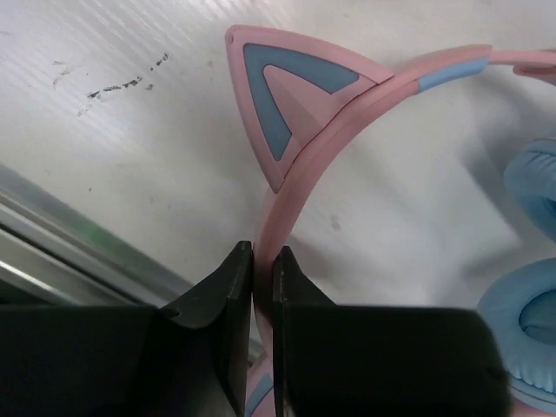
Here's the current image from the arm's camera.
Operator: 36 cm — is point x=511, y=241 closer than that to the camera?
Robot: Yes
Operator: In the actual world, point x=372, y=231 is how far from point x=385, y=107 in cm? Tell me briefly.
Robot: Straight line: 9.9 cm.
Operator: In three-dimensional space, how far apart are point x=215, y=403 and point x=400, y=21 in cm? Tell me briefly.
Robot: It comes to 16.2 cm.
